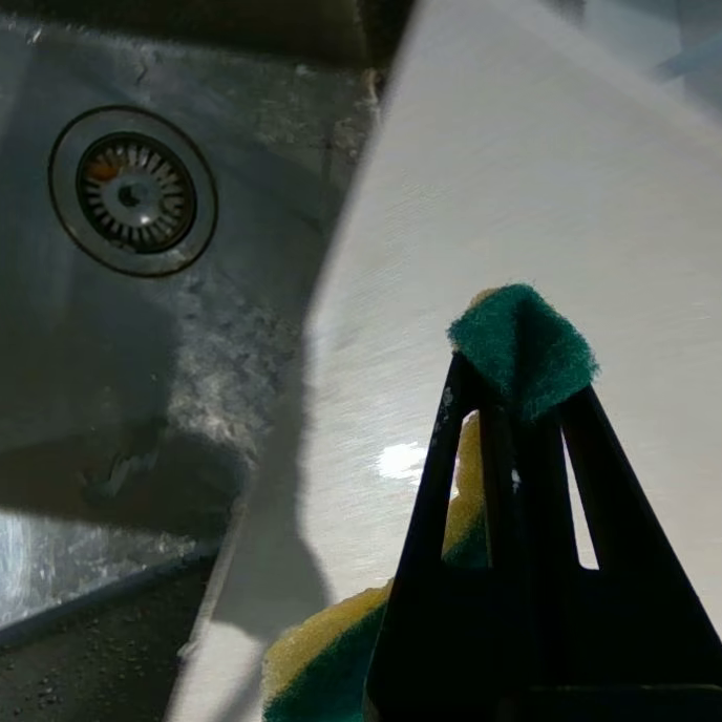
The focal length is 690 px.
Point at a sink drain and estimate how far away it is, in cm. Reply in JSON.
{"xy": [132, 187], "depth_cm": 48.7}
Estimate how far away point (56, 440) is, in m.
0.44
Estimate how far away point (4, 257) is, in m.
0.43
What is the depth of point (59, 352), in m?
0.45
